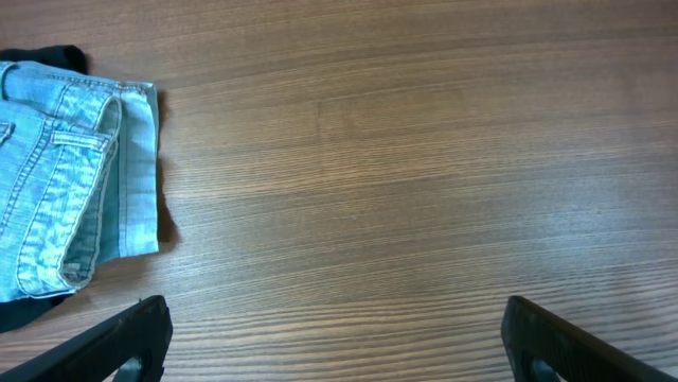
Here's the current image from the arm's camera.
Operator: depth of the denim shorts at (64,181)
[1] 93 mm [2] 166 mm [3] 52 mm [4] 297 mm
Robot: [4]
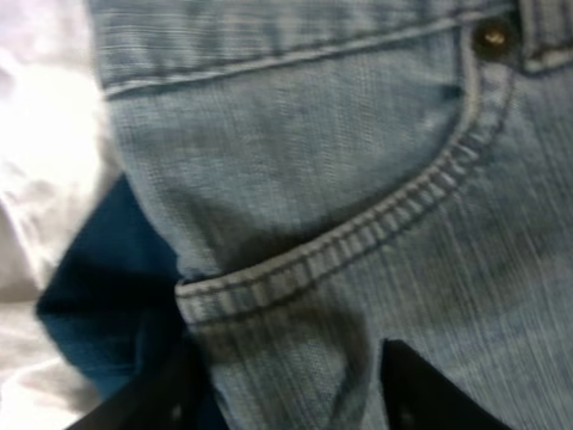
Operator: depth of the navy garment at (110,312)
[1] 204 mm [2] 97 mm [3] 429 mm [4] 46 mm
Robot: [2]
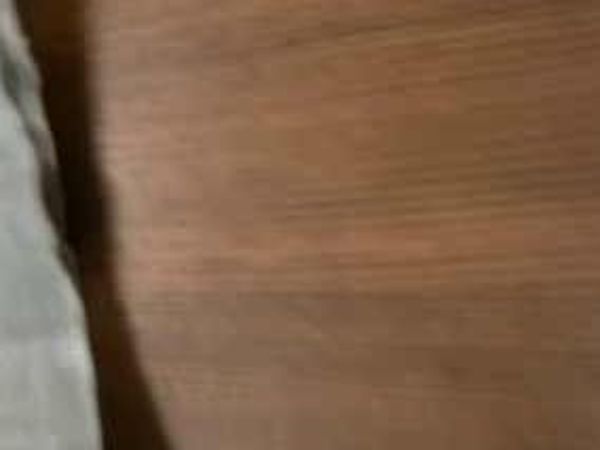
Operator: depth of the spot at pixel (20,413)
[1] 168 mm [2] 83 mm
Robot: [1]
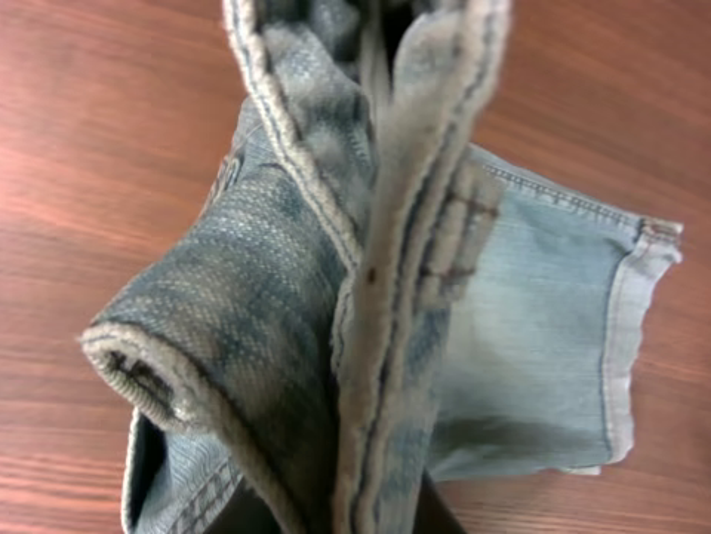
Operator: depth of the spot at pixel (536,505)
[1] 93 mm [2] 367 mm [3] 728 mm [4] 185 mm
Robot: [2]
